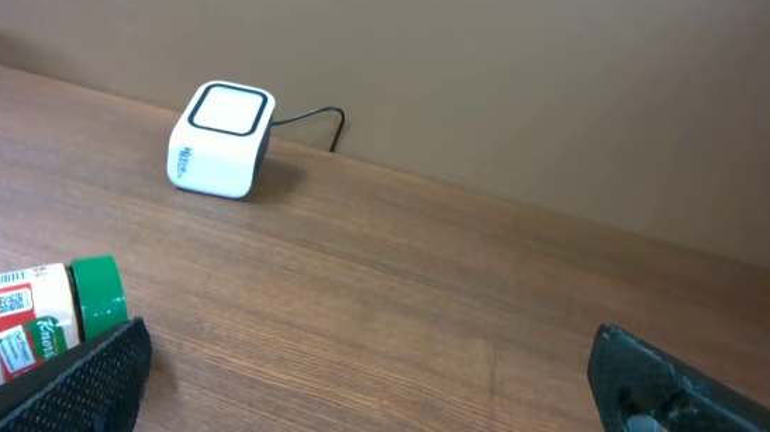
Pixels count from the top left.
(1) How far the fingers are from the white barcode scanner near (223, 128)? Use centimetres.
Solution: Approximately 41.5 centimetres.
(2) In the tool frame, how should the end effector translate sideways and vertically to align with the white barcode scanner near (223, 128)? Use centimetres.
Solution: It's 15.5 centimetres left and 7.9 centimetres down.
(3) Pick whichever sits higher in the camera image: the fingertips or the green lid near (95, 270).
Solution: In the camera image, the green lid near (95, 270) appears higher than the fingertips.
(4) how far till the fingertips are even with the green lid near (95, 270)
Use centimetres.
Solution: 13.8 centimetres or so.
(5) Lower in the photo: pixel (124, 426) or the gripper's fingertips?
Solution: Pixel (124, 426) is lower in the photo.
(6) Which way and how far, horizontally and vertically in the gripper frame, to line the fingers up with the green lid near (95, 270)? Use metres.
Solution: Shift 0.156 metres left and 0.083 metres down.
